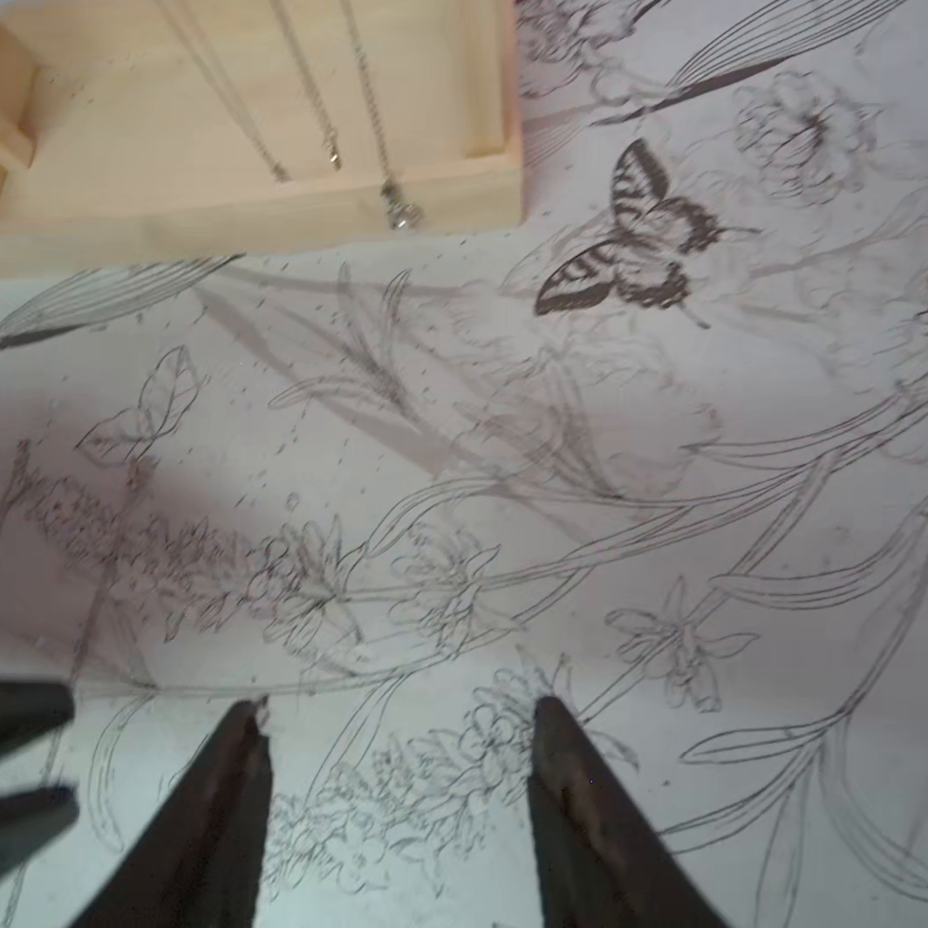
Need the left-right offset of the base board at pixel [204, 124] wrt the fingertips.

0.108 metres to the left.

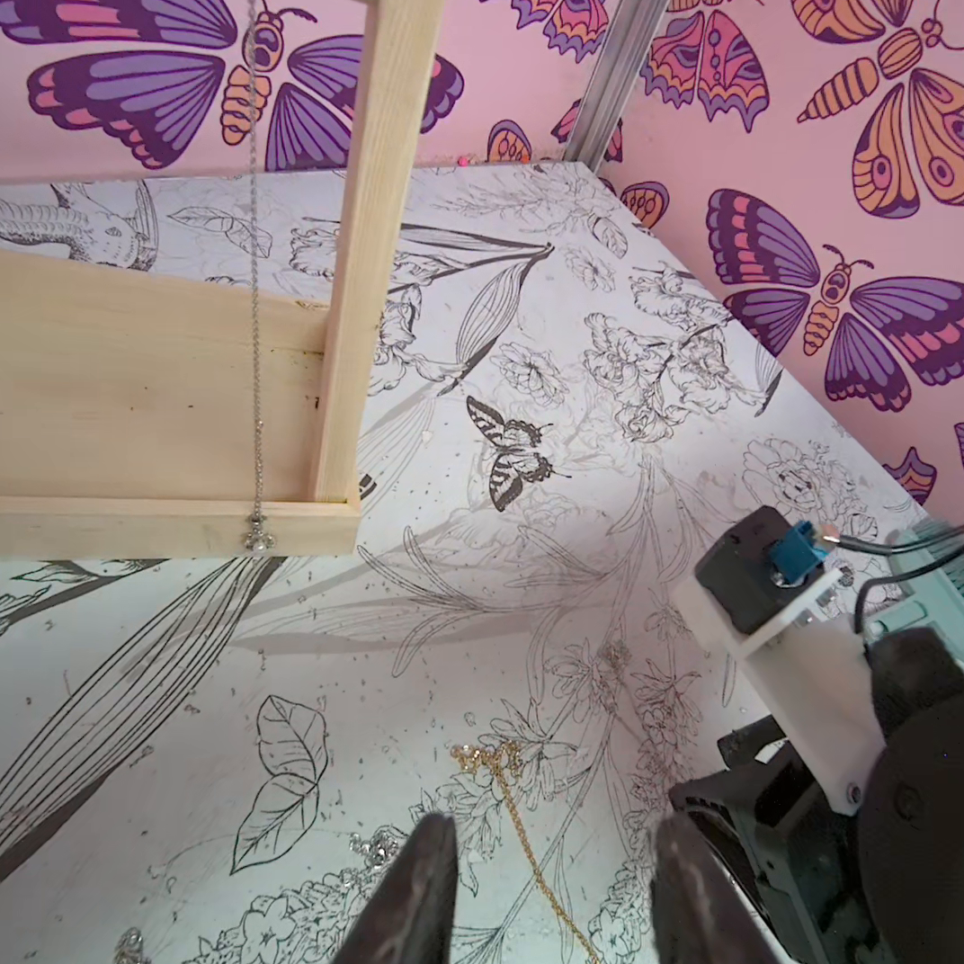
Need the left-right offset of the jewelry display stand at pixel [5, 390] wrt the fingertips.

0.275 metres to the left.

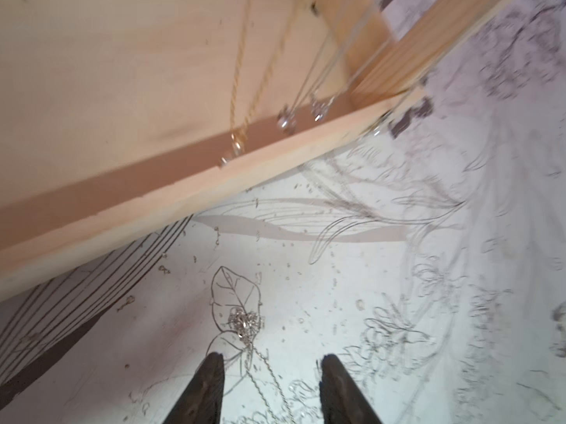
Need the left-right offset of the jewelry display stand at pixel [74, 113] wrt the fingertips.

0.106 metres to the left.

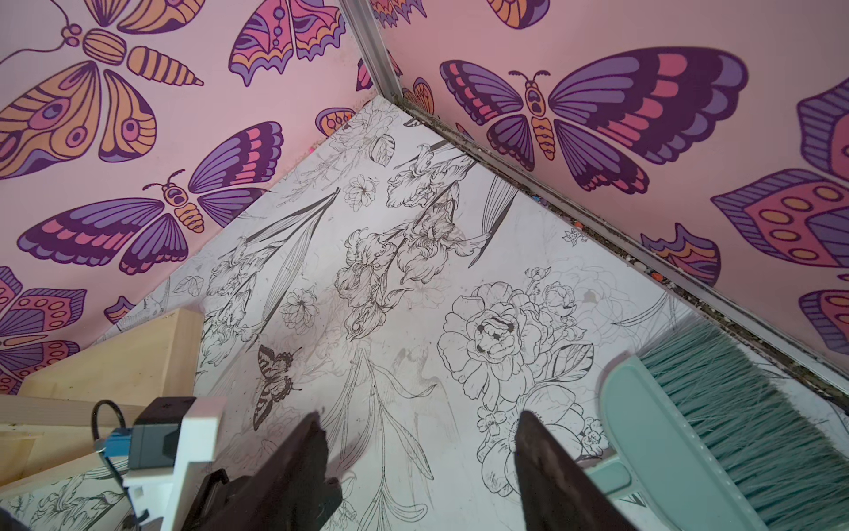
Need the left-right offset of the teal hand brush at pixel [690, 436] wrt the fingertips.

0.191 metres to the right.

